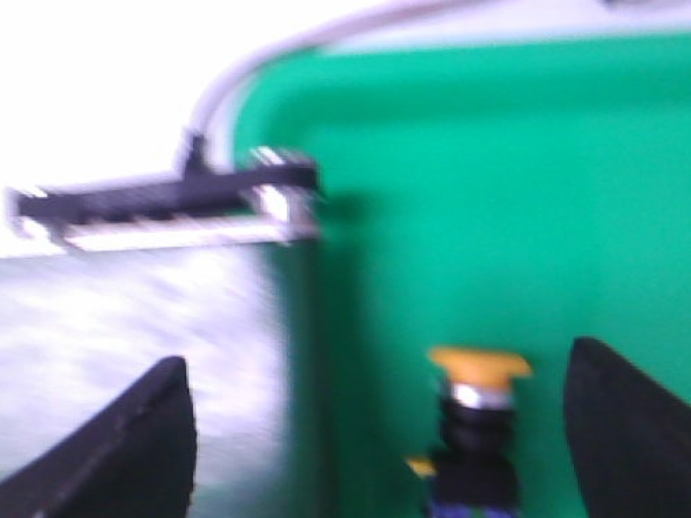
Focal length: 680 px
How far is the surface at (465,150) from where the picture was taken in centimeters? Roughly is fine.
29 cm
Could you estimate how far the surface at (488,391) is from the camera in centimeters? Roughly is fine.
25 cm
What is the Euclidean distance between the surface at (247,167) and the surface at (465,150) in centimeters? Roughly is fine.
11 cm
Please tell me the depth of the surface at (130,498) as seen from the camera. (Unit: centimeters) Roughly is fine.
9 cm
Now find how far the surface at (658,462) is from the surface at (133,75). (Unit: centimeters) Roughly is fine.
28 cm
What is the distance between the camera and the surface at (658,462) in centimeters? Roughly is fine.
8 cm
Can you measure the surface at (130,498) to the surface at (488,391) in centimeters? Roughly is fine.
18 cm
For the surface at (133,75) and the surface at (115,199), how much farther from the camera is the first in centimeters? Roughly is fine.
7 cm
